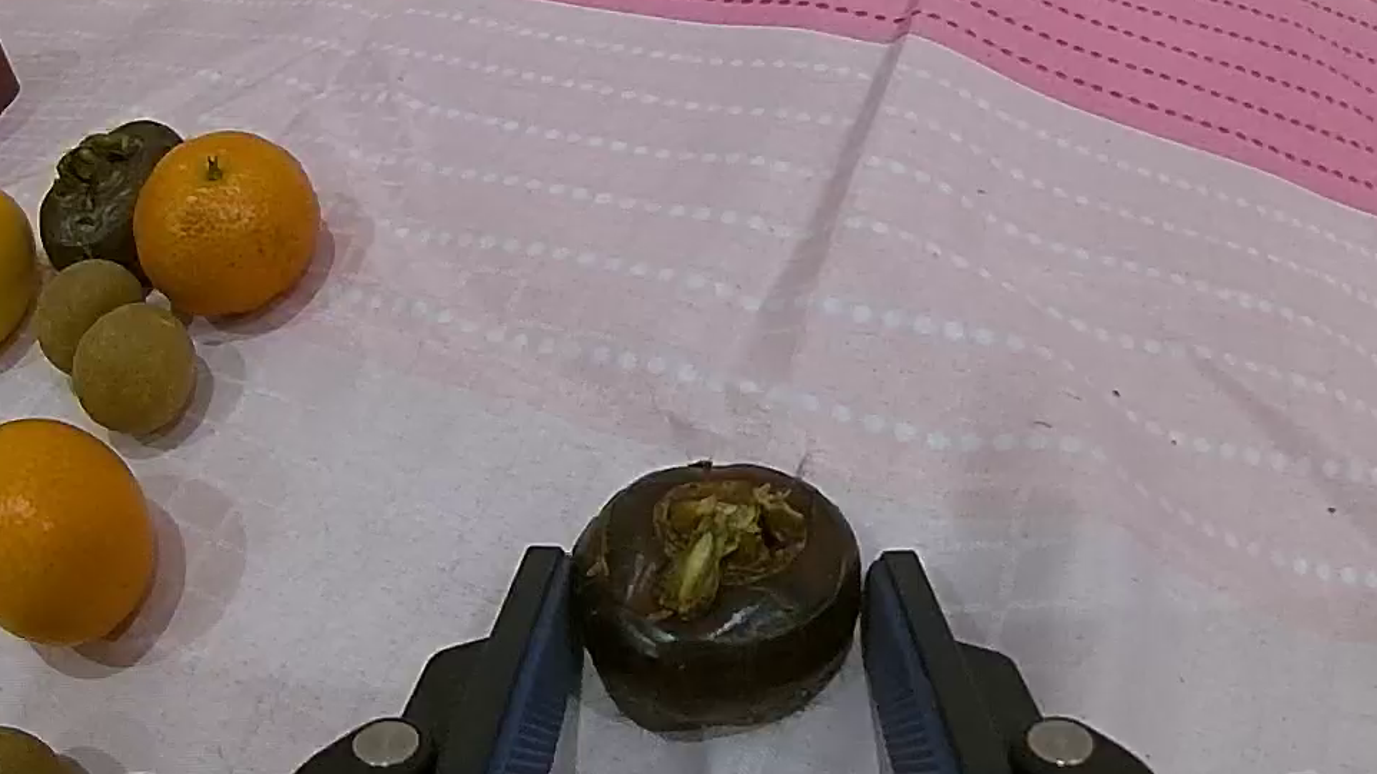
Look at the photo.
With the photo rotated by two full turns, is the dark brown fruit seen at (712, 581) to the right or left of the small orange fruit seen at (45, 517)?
right
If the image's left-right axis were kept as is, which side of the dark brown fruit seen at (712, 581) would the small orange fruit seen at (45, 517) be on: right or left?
left
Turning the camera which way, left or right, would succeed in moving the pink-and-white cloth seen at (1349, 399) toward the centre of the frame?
right
